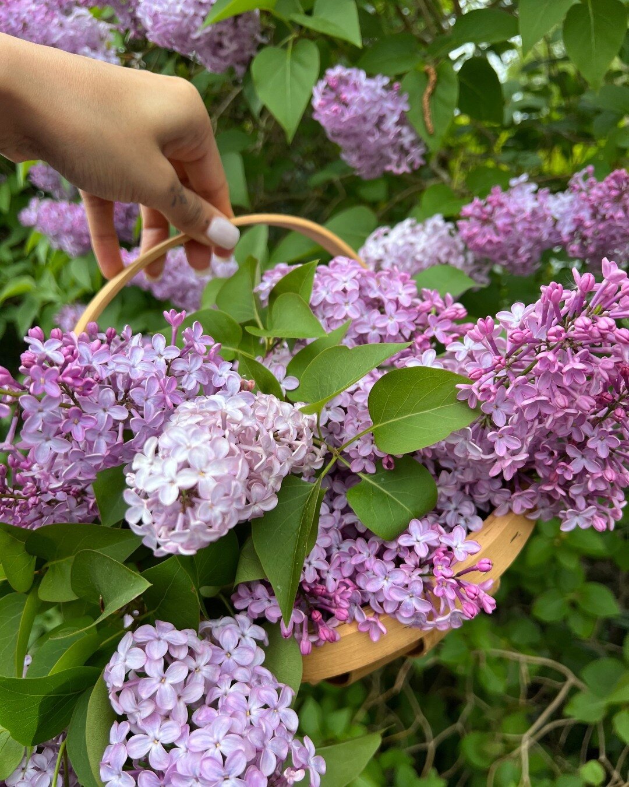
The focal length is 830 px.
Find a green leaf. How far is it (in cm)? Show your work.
Position in the image: (288, 538)
Endpoints: (285, 620), (297, 478)
Apparent size = sqrt((297 - 285)^2 + (620 - 478)^2) = 143 px
Actual size: about 8.1 cm
Distance from the camera = focal length * actual size / apparent size = 830 * 8.1 / 143 = 47.0 cm
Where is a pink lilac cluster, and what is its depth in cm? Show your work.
Position in the image: (215, 467)
Endpoints: (130, 524), (300, 413)
Apparent size = sqrt((300 - 130)^2 + (524 - 413)^2) = 203 px
Actual size: about 10.5 cm
Distance from the camera = focal length * actual size / apparent size = 830 * 10.5 / 203 = 42.9 cm
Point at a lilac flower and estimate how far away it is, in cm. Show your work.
Position in the image: (367, 122)
Endpoints: (325, 74), (411, 171)
Apparent size = sqrt((411 - 325)^2 + (171 - 74)^2) = 130 px
Actual size: about 12.8 cm
Distance from the camera = focal length * actual size / apparent size = 830 * 12.8 / 130 = 81.7 cm
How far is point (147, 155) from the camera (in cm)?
56.8
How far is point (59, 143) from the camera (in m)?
0.542
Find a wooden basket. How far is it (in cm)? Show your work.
Position in the image: (352, 641)
Endpoints: (184, 235), (430, 647)
Apparent size = sqrt((430 - 184)^2 + (647 - 235)^2) = 480 px
Actual size: about 30.6 cm
Distance from the camera = focal length * actual size / apparent size = 830 * 30.6 / 480 = 52.9 cm
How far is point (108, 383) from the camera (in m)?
0.462
